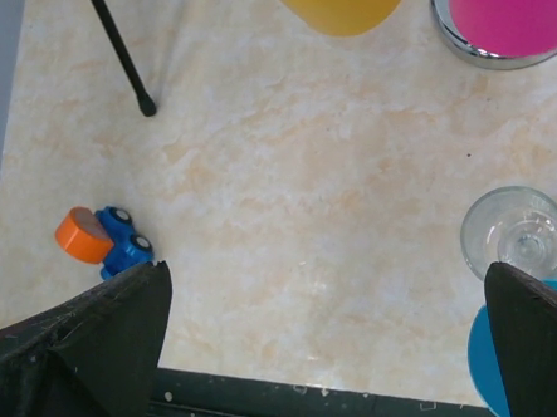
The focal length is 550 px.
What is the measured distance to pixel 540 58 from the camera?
0.44 metres

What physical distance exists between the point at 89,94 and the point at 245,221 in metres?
0.32

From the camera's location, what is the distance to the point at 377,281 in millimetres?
493

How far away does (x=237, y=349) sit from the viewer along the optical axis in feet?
1.84

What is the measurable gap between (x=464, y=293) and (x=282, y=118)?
0.26 meters

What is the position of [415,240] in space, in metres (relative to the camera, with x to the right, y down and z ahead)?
(0.124, 0.029, 0.479)

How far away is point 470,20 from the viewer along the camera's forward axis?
274 mm

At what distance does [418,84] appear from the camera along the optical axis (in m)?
0.50

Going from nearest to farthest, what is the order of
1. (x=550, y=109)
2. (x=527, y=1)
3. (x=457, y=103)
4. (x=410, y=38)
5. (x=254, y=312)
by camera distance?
(x=527, y=1) < (x=550, y=109) < (x=457, y=103) < (x=410, y=38) < (x=254, y=312)

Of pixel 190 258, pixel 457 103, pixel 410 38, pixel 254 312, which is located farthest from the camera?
pixel 190 258

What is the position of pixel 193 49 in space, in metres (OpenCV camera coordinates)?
(-0.100, -0.190, 0.660)

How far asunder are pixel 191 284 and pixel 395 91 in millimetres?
297

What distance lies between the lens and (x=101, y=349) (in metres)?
0.11

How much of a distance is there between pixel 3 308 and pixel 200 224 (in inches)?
13.41

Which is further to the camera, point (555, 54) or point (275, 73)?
point (275, 73)

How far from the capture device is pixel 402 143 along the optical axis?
0.50 m

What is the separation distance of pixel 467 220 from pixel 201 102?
0.38 metres

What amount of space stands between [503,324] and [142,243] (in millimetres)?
546

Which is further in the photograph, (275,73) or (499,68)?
(275,73)

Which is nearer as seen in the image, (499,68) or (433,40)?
(499,68)

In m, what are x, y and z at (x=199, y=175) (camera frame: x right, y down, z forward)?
(-0.087, -0.038, 0.623)

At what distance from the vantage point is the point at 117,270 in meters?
0.63

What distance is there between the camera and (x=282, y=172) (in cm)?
56.5
